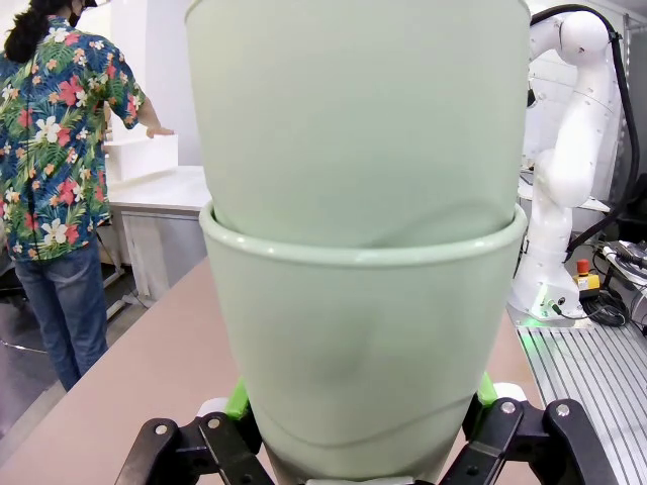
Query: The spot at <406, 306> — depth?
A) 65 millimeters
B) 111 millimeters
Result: A) 65 millimeters
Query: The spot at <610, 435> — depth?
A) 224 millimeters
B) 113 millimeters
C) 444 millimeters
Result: C) 444 millimeters
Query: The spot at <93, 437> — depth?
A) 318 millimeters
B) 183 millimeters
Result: A) 318 millimeters
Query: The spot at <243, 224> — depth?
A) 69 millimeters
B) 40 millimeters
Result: A) 69 millimeters
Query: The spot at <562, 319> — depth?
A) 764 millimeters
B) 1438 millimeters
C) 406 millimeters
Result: A) 764 millimeters
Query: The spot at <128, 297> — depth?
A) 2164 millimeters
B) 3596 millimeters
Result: A) 2164 millimeters
